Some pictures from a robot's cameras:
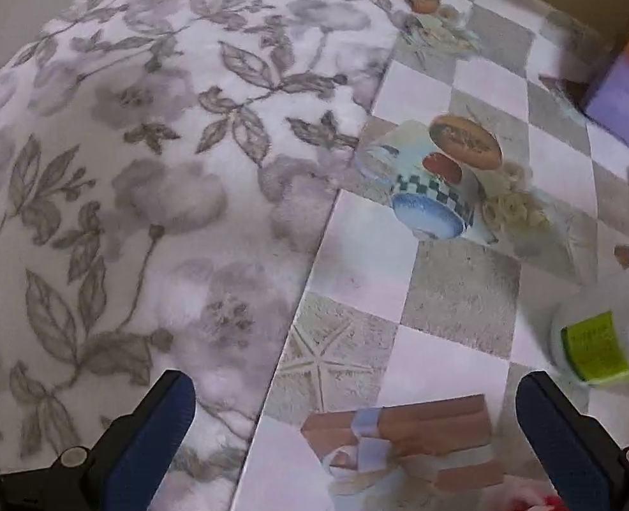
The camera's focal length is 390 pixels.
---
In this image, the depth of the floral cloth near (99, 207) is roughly 0.189 m.
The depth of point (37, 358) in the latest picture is 0.155 m.
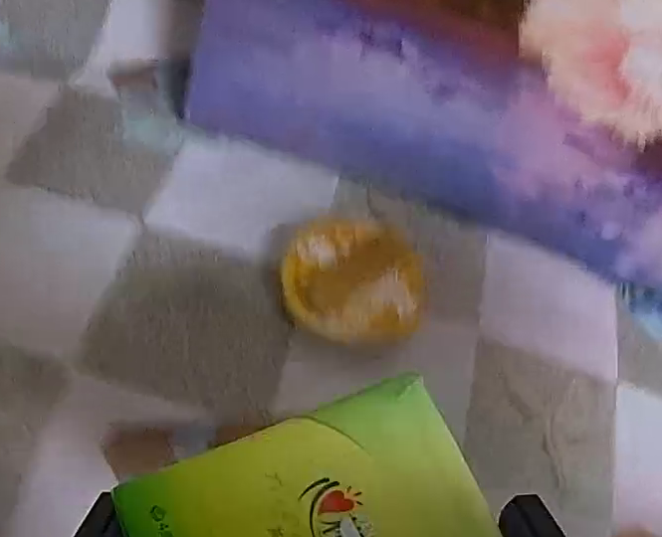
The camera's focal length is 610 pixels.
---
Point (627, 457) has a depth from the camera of 0.213 m.
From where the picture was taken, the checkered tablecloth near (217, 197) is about 0.234 m away.
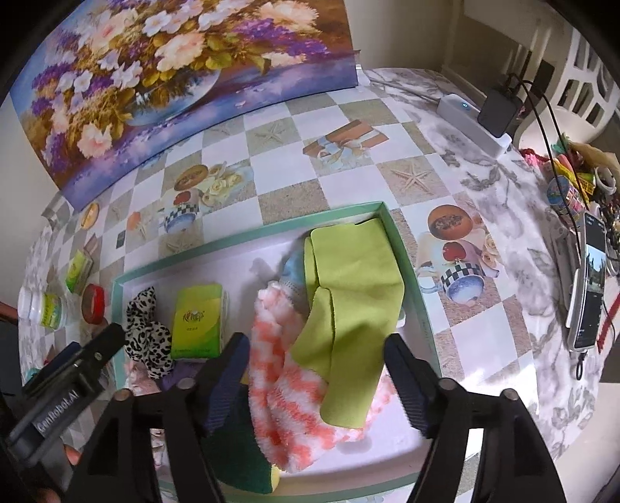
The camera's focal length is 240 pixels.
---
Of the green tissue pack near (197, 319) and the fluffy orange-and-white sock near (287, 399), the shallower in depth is the fluffy orange-and-white sock.
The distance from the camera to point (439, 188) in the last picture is 0.218 m.
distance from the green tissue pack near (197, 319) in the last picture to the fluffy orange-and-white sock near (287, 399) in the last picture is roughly 0.096 m
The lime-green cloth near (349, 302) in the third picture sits 0.135 m from the camera.
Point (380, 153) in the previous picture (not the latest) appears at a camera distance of 0.244 m.
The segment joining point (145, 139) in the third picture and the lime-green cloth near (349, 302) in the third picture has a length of 0.390 m.
